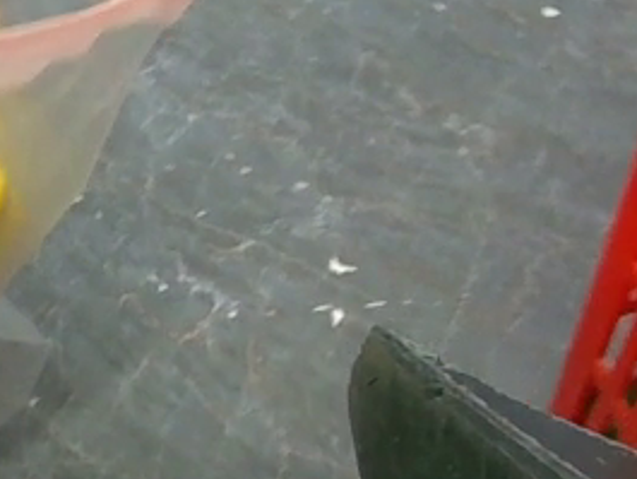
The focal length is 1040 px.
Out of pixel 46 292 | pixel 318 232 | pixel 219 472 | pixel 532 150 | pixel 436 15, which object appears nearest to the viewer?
pixel 219 472

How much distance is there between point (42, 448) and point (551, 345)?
0.206 meters

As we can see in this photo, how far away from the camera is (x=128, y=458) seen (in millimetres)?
387

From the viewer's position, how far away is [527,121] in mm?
521

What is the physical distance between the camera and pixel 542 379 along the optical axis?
43.6 cm

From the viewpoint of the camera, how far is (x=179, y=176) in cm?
47.3

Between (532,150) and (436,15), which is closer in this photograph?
(532,150)

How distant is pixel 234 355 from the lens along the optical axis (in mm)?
421

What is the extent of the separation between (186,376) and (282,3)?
0.749 ft

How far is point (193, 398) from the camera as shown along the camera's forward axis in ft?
1.334

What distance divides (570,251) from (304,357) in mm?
128

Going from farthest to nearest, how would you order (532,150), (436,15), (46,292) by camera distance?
(436,15)
(532,150)
(46,292)

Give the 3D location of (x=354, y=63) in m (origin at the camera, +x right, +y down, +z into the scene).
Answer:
(0.015, -0.087, 0.532)

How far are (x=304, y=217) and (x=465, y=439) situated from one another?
358mm

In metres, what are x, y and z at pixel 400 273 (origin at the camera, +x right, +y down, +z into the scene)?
(0.032, 0.014, 0.457)

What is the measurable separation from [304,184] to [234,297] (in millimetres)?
70

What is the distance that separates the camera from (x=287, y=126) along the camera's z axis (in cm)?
50.0

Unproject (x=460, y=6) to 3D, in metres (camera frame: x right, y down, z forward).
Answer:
(0.069, -0.120, 0.565)

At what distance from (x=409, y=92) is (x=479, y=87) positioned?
33 mm

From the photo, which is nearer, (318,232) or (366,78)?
(318,232)

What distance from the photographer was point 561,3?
57.6 centimetres

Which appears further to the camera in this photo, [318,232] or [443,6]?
[443,6]

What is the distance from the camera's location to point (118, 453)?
38.8cm
